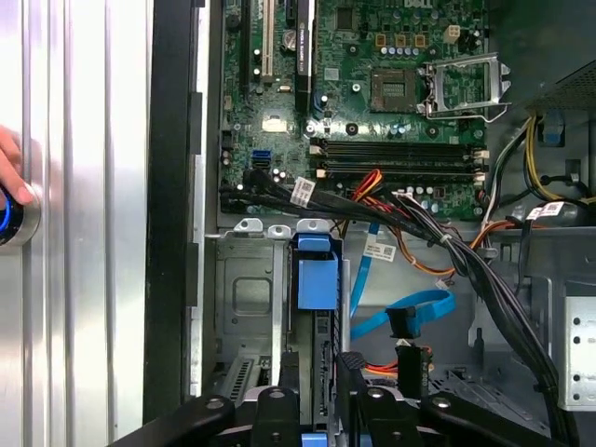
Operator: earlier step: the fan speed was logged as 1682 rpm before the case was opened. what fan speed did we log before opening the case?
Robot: the fan speed was logged as 1682 rpm.
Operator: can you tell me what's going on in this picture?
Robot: a gripper is reaching over an open computer case with a green circuit board and bundles of cables, next to a ridged metal surface where someone's fingers are holding a round object.
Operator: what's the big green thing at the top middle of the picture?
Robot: a computer motherboard
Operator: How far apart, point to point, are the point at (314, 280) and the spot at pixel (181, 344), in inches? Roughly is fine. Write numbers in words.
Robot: Three inches
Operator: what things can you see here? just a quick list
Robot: motherboard, cables, computer case, gripper, fingers, ridged metal surface
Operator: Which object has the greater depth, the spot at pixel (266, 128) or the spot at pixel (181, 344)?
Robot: The spot at pixel (266, 128)
